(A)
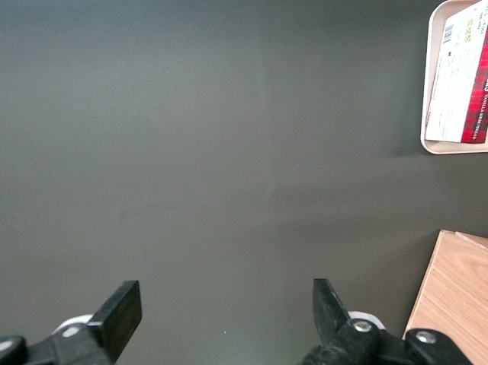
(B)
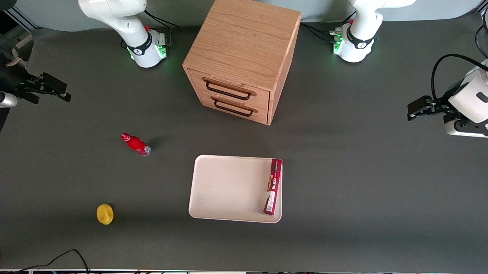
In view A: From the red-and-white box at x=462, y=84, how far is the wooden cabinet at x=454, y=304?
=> 14.6 inches
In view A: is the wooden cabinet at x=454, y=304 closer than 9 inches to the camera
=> no
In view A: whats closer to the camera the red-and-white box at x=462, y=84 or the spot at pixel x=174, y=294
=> the red-and-white box at x=462, y=84
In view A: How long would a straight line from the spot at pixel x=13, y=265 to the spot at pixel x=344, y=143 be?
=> 27.5 inches
